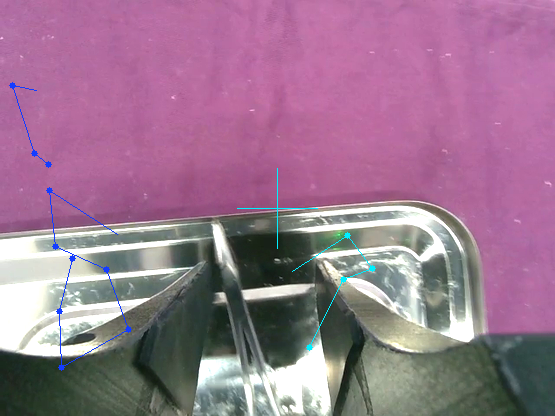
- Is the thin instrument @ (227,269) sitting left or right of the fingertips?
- The answer is left.
